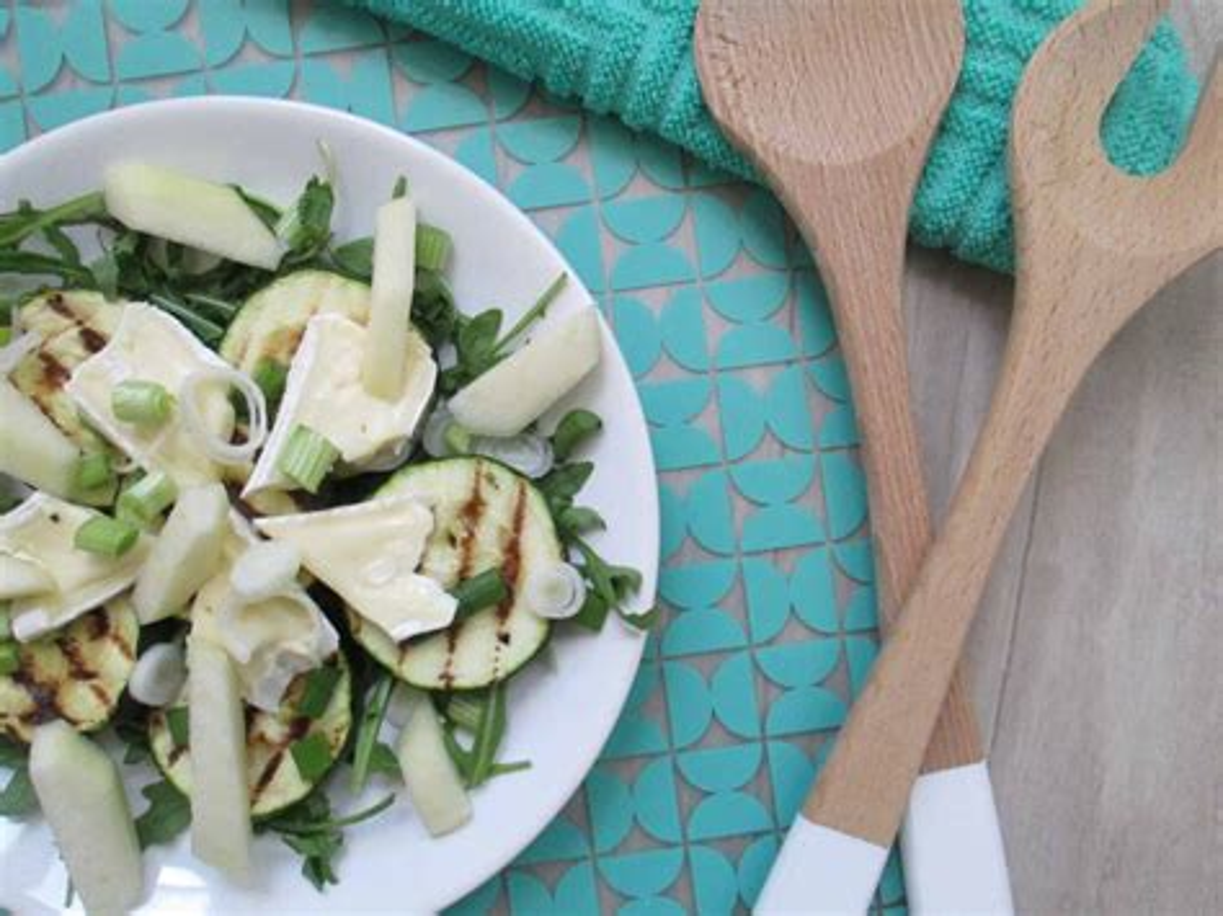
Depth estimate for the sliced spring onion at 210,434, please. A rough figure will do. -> Roughly 57 centimetres.
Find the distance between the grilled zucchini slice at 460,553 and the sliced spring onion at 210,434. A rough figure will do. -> Somewhere around 7 centimetres.
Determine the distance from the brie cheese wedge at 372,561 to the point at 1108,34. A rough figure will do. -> Best guess: 24 centimetres.
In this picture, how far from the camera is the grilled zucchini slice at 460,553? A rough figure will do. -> 58 centimetres from the camera.
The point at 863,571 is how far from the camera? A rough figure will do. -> Roughly 63 centimetres from the viewpoint.
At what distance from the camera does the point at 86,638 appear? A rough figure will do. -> Roughly 58 centimetres from the viewpoint.
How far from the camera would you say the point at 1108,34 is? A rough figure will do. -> The camera is 60 centimetres from the point at 1108,34.
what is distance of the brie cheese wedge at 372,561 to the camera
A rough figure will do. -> Close to 57 centimetres.
